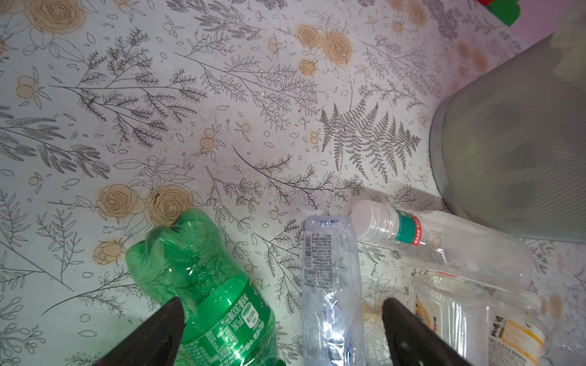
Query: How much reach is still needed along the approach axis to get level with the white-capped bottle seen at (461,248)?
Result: That'd be 9.8 cm.
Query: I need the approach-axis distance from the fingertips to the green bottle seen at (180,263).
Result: Approx. 4.0 cm.
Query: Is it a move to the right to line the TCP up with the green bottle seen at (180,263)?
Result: No
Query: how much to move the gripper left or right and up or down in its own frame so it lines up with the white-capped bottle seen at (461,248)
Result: Move 17.8 cm right and 5.5 cm down.
